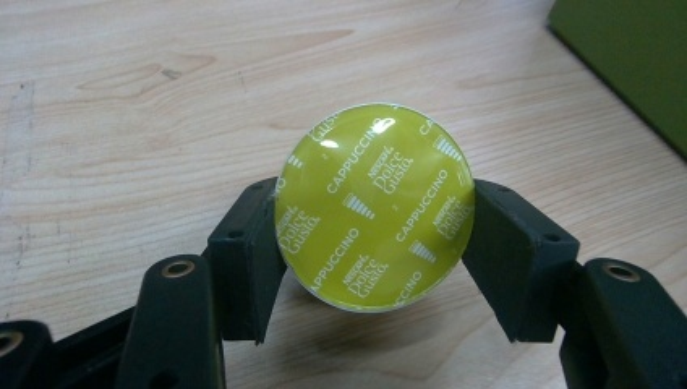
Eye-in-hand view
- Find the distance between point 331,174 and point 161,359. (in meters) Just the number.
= 0.052
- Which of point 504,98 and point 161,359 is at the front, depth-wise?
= point 161,359
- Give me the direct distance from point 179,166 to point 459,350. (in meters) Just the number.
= 0.124
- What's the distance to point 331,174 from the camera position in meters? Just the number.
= 0.085
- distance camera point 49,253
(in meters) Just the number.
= 0.123
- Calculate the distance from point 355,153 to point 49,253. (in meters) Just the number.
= 0.117
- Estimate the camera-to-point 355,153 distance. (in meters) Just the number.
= 0.085
